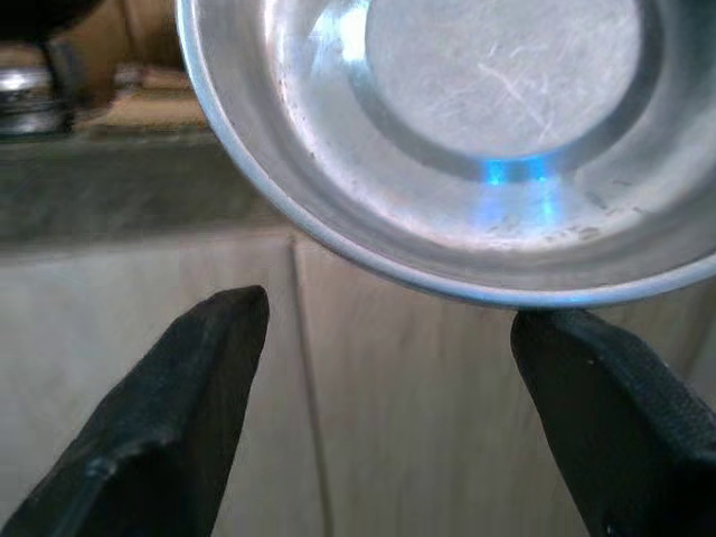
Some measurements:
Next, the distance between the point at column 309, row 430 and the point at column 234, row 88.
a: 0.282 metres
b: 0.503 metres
b

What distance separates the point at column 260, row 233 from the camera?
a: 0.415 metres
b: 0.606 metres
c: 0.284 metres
a

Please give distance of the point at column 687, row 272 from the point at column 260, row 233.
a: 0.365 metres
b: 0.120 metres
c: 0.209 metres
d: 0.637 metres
a

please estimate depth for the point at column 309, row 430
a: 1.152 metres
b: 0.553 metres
b

